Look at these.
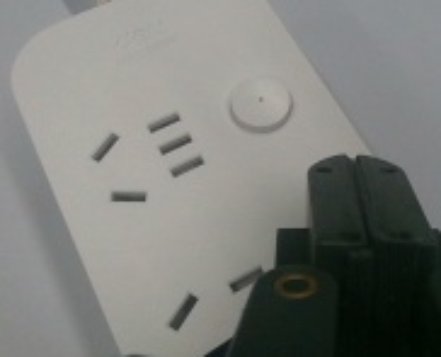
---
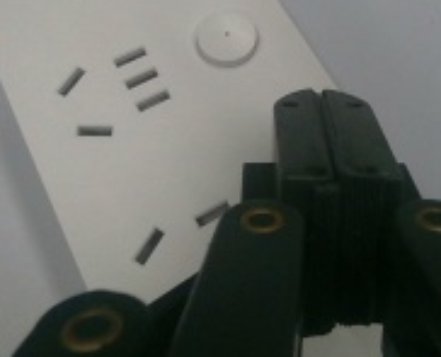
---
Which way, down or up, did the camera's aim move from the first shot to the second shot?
Down
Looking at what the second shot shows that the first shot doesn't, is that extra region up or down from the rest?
Down
